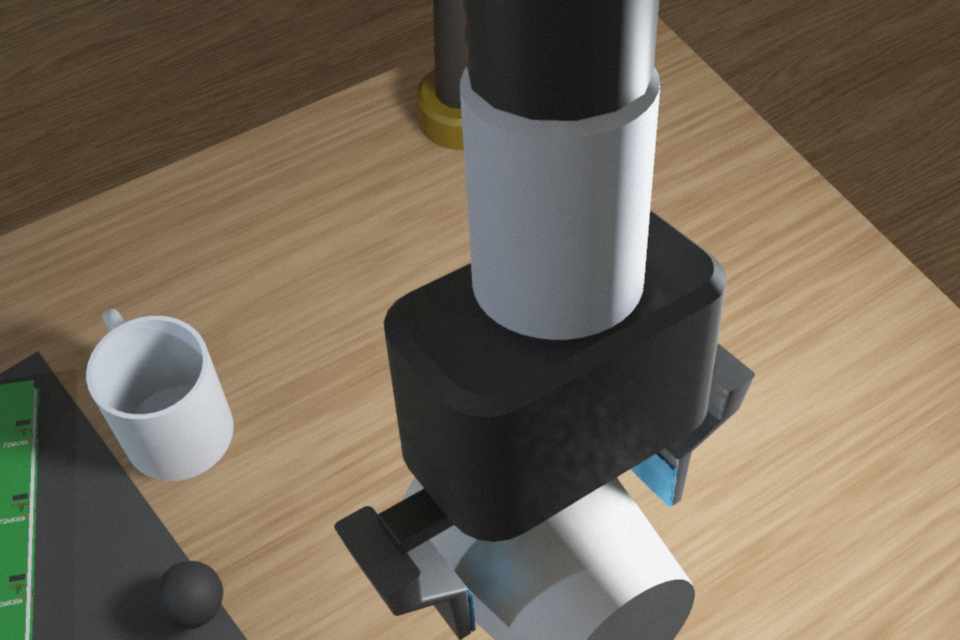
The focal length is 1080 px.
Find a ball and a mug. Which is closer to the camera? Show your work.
Ball: pixel (188, 595), depth ~ 62.7 cm
Mug: pixel (153, 383), depth ~ 72.8 cm
Compare the depths: 62.7 < 72.8
Closer to the camera: ball
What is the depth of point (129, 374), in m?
0.703
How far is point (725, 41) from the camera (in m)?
2.212
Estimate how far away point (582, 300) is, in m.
0.257
